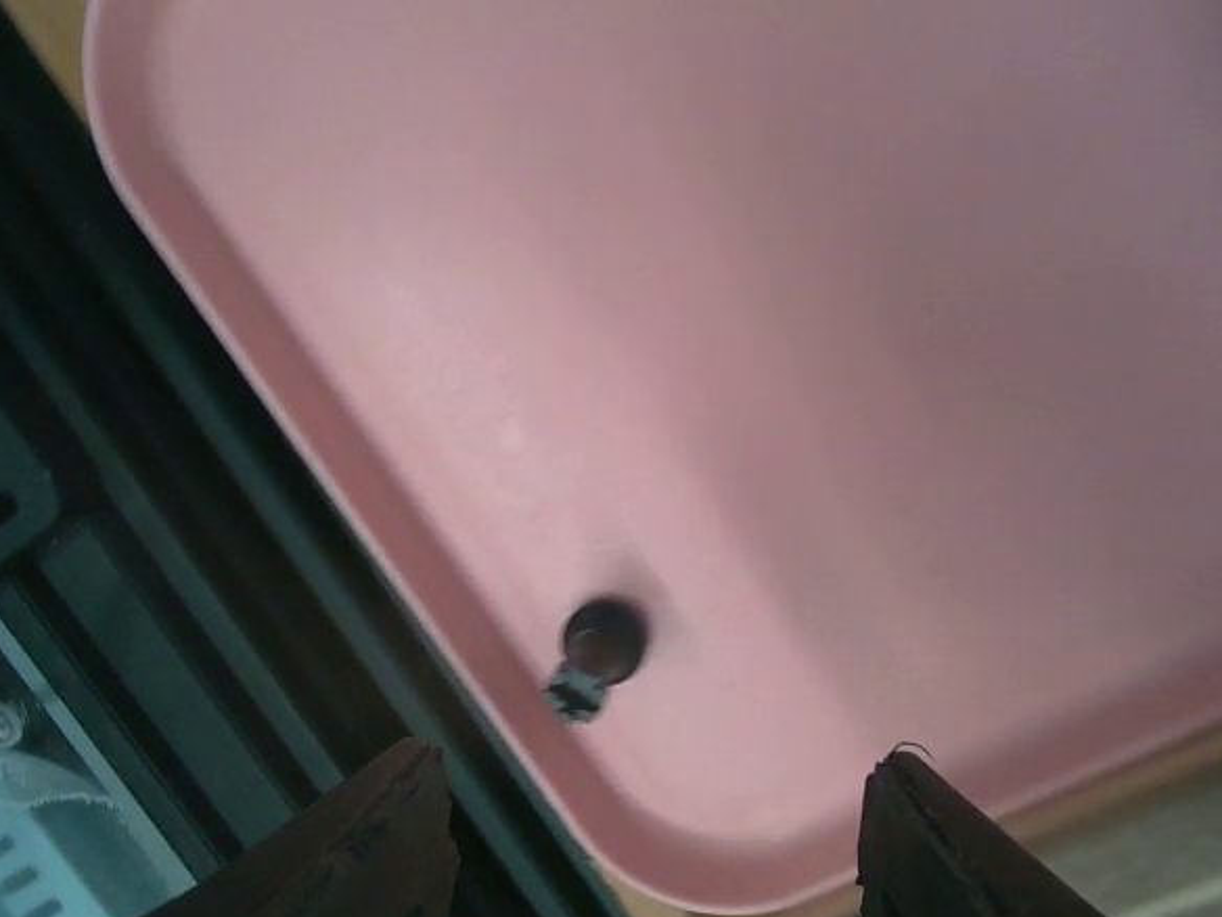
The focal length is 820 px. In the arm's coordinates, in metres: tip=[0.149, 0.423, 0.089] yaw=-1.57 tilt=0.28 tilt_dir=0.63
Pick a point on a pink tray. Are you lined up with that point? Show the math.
Pink tray: at (869, 336)
Spot straight below the gripper: (726, 591)
Offset right in the image: about 0.025 m
Offset up in the image: about 0.050 m
Image right, in the arm's axes = (cos(yaw), sin(yaw)) = (cos(-1.57), sin(-1.57)) = (0.001, -1.000)
Image up, in the arm's axes = (-sin(yaw), cos(yaw)) = (1.000, 0.001)
Move = offset right * image right + offset up * image up = 0.025 * (0.001, -1.000) + 0.050 * (1.000, 0.001) = (0.050, -0.025) m
New position = tip + move = (0.149, 0.423) + (0.050, -0.025) = (0.199, 0.398) m
Distance to move = sqrt(0.050^2 + (-0.025)^2) = 0.056 m
Lined up (within 0.02 m)? 0.056 >= 0.02, so no
